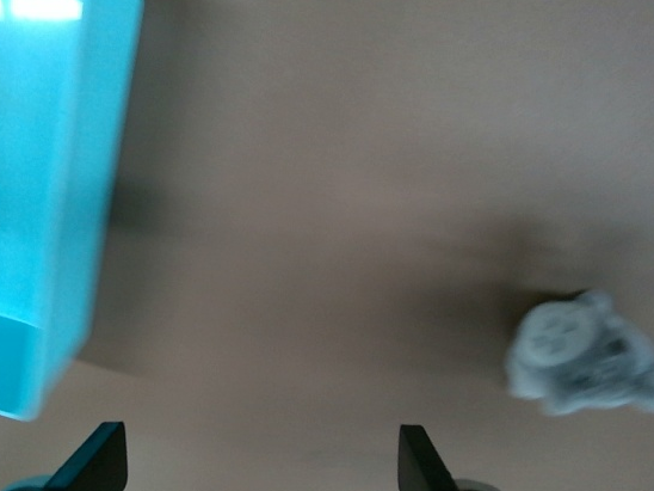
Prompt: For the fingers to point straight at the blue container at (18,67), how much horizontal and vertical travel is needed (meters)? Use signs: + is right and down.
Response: -0.193, -0.201

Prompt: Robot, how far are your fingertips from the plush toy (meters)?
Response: 0.283

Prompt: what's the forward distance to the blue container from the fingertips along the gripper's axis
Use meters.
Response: 0.195

